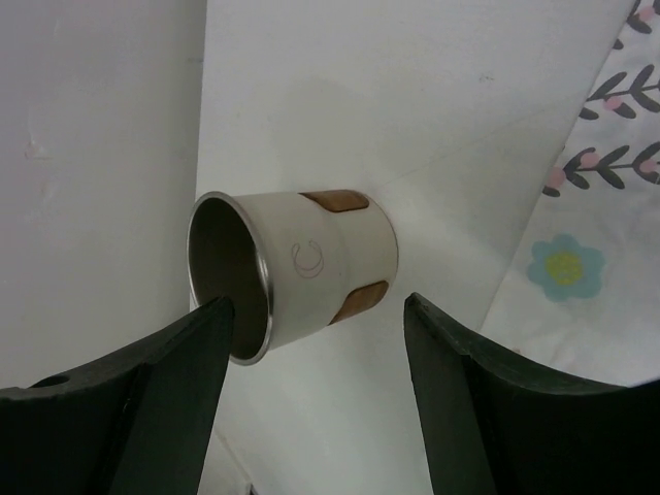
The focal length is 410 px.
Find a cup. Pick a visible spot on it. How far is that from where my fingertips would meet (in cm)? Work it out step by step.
Where the fingertips would meet: pixel (317, 303), depth ≈ 14.9 cm
Cup: pixel (301, 262), depth ≈ 16.2 cm
Forward = object depth - fingertip depth = 16.2 - 14.9 = 1.3 cm
Right of the fingertips ≈ -0.7 cm
Down from the fingertips ≈ -1.5 cm
Straight-line distance = sqrt(forward^2 + right^2 + down^2) = sqrt(1.3^2 + (-0.7)^2 + (-1.5)^2) = 2.1 cm
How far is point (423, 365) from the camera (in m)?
0.119
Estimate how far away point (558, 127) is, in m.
0.144
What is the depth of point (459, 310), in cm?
18.8
